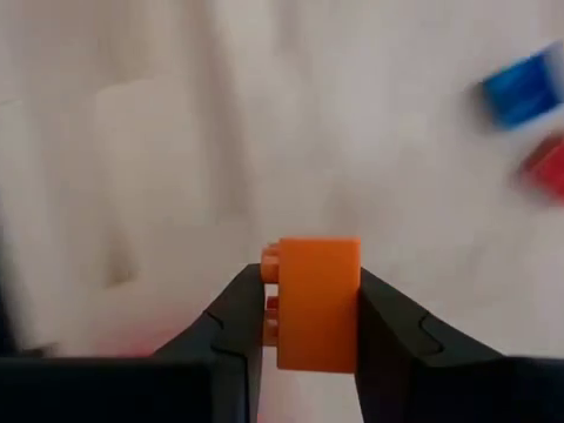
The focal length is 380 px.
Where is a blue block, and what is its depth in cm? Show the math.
Location: (526, 92)
Edge pixels: (517, 64), (541, 114)
Size in pixels = sqrt((541 - 517)^2 + (114 - 64)^2) = 55 px
Real size: about 3.0 cm
Distance from the camera = focal length * real size / size in pixels = 380 * 3.0 / 55 = 20.7 cm
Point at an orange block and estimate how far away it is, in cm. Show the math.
Location: (320, 262)
Edge pixels: (319, 239), (319, 370)
Size in pixels = 370 - 239 = 131 px
Real size: about 3.1 cm
Distance from the camera = focal length * real size / size in pixels = 380 * 3.1 / 131 = 9.0 cm
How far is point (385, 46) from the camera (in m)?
0.226
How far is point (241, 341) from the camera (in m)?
0.064
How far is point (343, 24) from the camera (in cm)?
22.6
